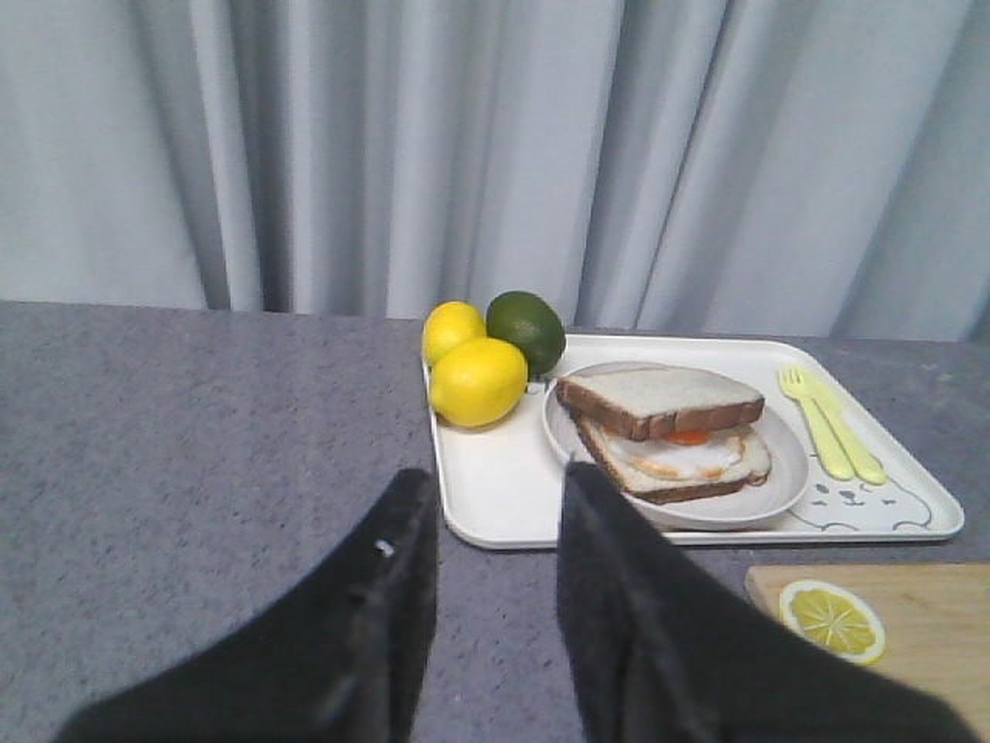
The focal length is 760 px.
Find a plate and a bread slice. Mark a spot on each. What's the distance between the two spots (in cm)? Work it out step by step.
Plate: at (751, 506), depth ≈ 53.4 cm
Bread slice: at (644, 403), depth ≈ 53.7 cm
Gap in the image plane ≈ 10.3 cm
Depth gap = 53.7 − 53.4 = 0.3 cm
Straight-line distance = √(gap in the image plane² + depth gap²) = √(10.3² + 0.3²) = 10.3 cm
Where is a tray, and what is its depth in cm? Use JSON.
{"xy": [500, 472], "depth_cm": 54.0}
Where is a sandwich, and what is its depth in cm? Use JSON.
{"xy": [669, 432], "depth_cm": 52.6}
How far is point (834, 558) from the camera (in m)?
0.510
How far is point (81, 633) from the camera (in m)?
0.395
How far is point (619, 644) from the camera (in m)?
0.084
